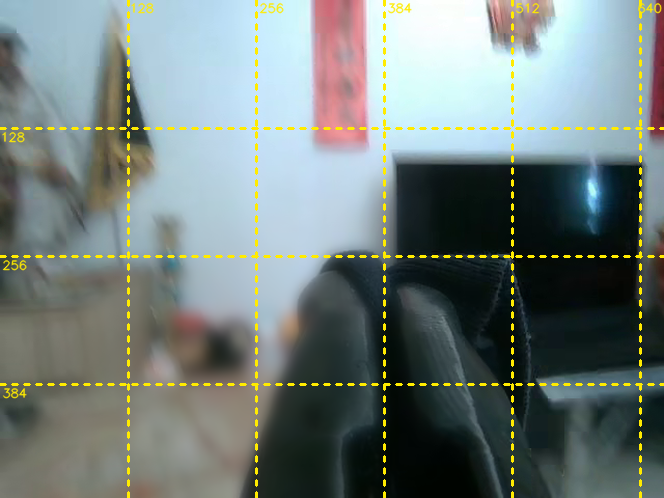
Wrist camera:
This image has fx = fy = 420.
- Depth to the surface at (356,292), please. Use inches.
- approx. 3.2 inches
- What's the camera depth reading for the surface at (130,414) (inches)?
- approx. 30.4 inches
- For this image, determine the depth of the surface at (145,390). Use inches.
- approx. 32.9 inches
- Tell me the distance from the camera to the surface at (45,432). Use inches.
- approx. 29.8 inches
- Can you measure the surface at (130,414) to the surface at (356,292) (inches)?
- approx. 33.2 inches
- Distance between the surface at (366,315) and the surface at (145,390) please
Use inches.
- approx. 35.1 inches
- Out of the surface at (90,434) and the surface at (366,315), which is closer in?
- the surface at (366,315)
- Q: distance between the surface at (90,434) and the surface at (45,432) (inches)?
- approx. 3.7 inches
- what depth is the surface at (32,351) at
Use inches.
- approx. 33.4 inches
